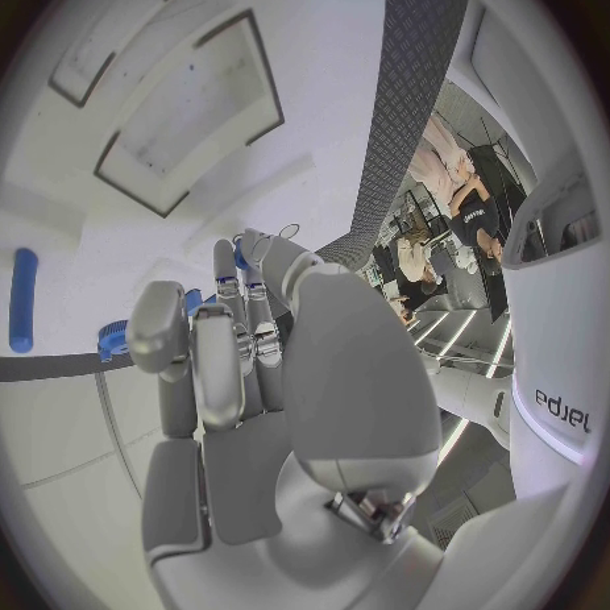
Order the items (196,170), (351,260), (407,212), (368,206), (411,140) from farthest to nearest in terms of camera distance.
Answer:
(407,212) > (351,260) > (368,206) > (411,140) > (196,170)

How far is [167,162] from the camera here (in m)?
0.055

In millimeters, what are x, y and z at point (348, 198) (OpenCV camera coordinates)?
(48, -92, 177)

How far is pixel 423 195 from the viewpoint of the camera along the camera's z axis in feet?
6.272

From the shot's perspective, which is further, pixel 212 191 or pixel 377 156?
pixel 377 156

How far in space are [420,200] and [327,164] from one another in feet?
8.908

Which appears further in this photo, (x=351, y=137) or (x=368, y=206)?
(x=368, y=206)

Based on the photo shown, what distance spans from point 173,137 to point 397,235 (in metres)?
2.579

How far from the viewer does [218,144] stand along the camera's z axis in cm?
5.8

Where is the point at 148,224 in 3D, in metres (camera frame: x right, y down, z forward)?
(-0.094, -0.039, 0.077)

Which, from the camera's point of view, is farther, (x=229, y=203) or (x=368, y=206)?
(x=368, y=206)

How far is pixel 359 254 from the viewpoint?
0.439m

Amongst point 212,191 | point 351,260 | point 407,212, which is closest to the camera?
point 212,191

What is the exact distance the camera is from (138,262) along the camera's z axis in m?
0.094

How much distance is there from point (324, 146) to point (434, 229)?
249.5 centimetres

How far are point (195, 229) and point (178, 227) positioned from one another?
1.3 cm

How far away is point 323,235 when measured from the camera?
223 millimetres

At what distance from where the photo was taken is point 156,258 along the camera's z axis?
4.06 inches

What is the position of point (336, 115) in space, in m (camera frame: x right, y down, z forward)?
(0.021, -0.093, 0.084)

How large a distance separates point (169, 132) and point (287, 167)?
0.076 meters

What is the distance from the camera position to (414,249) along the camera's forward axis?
1794 mm

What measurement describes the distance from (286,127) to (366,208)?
0.175 meters

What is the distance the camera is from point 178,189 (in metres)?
0.063
